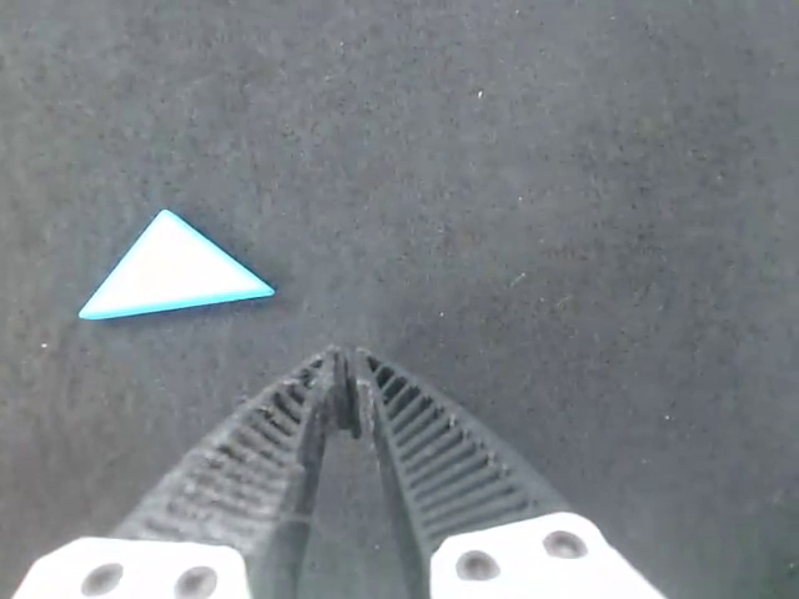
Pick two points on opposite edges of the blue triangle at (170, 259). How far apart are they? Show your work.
Actual span ≈ 2.5 cm
Edge pixels: (163, 210), (177, 309)
Apparent span = √((177 - 163)² + (309 - 210)²) = 100 px
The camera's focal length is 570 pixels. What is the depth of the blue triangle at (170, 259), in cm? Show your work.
Depth = focal length · actual span / apparent span = 570 · 2.5 / 100 = 14.2 cm
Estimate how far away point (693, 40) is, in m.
0.158
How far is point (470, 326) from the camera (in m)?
0.149
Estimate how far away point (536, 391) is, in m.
0.148
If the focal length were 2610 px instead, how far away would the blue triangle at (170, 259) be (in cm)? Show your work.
Depth = focal length · actual span / apparent span = 2610 · 2.5 / 100 = 65.2 cm
